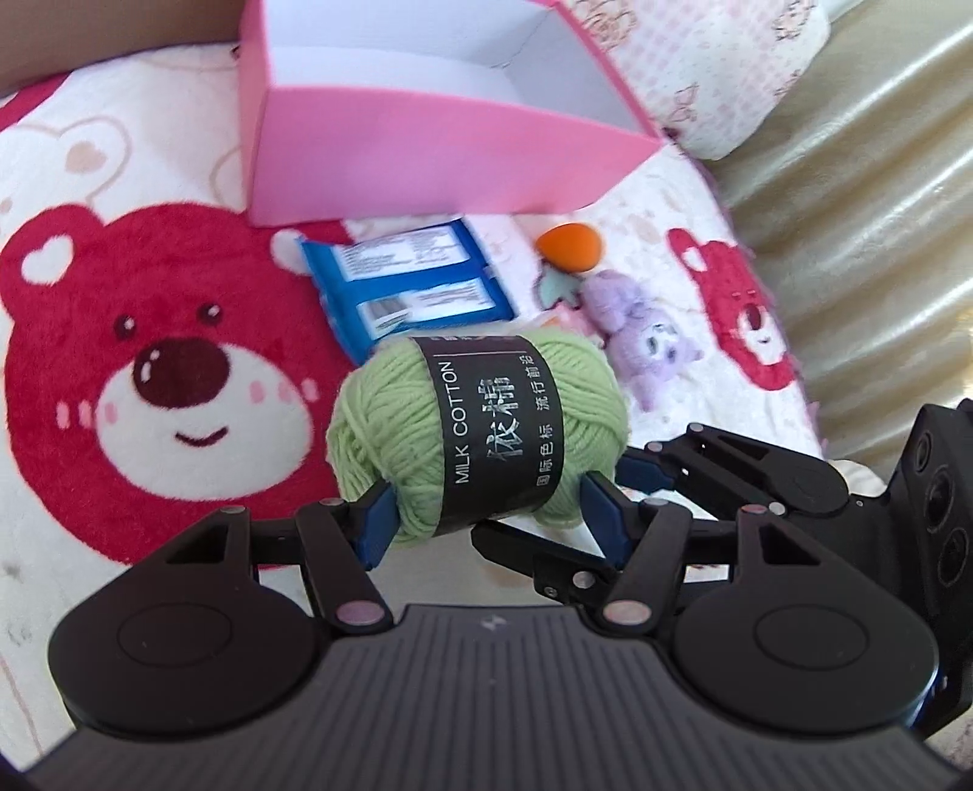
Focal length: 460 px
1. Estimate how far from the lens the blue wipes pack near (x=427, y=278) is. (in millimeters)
267 millimeters
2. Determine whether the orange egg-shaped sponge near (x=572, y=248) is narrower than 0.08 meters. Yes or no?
yes
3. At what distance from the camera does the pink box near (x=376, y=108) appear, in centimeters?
18.1 centimeters
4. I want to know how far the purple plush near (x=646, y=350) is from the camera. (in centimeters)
31.9 centimeters
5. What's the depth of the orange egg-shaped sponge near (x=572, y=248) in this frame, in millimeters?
333 millimeters
